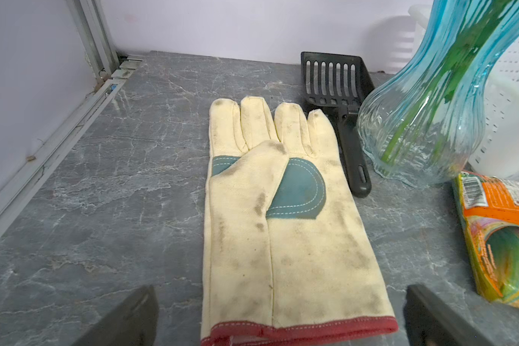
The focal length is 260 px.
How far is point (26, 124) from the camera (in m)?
0.300
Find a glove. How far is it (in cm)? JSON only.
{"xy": [295, 286], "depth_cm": 18.1}
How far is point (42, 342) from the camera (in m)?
0.155
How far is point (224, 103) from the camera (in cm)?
30.7
